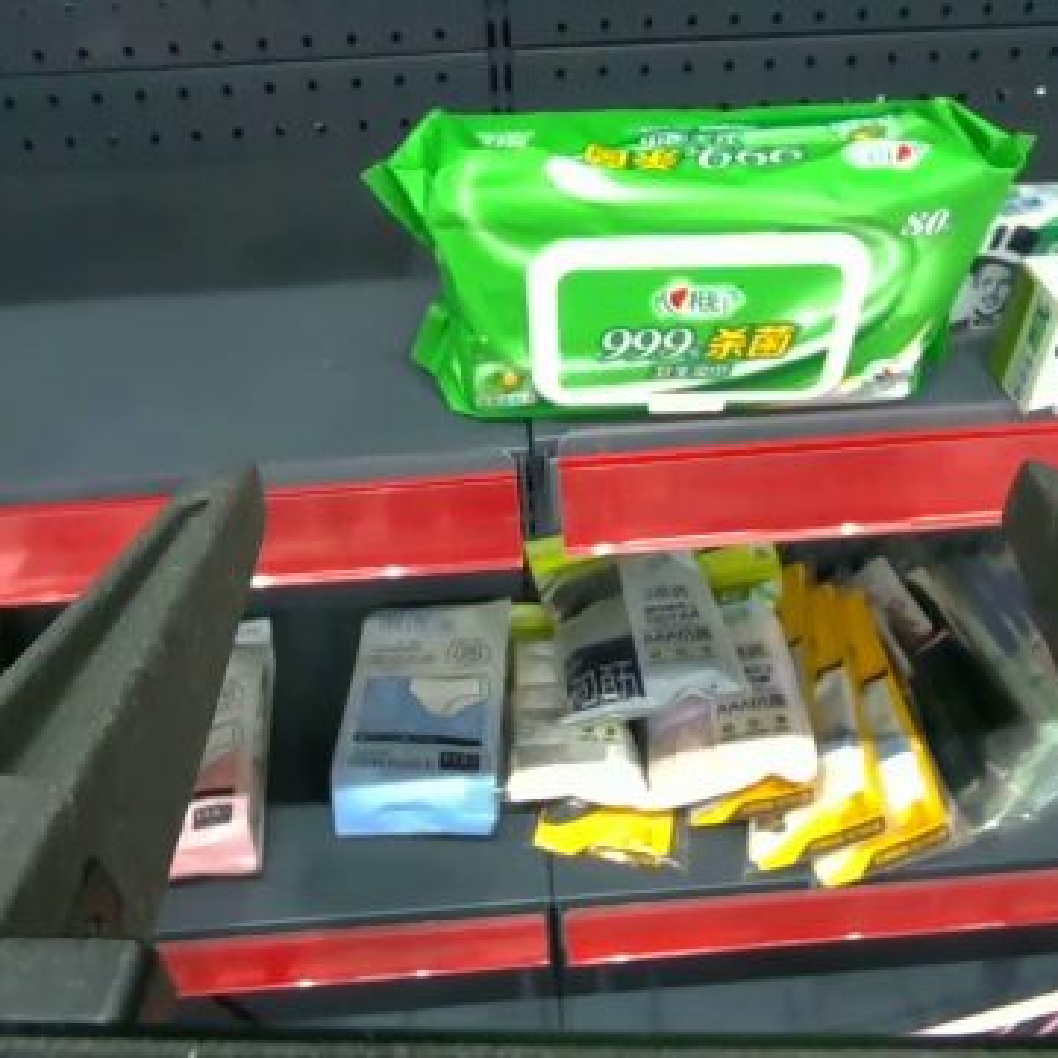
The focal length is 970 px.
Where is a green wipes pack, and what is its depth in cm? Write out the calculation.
Location: (683, 251)
Edge pixels: (438, 265), (973, 253)
Span in pixels = √((973 - 438)² + (265 - 253)²) = 535 px
True span ≈ 15.4 cm
Distance = focal length × true span / span in pixels = 970 × 15.4 / 535 = 27.9 cm
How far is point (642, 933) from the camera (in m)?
0.65
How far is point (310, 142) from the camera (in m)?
0.54
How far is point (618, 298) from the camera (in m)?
0.28
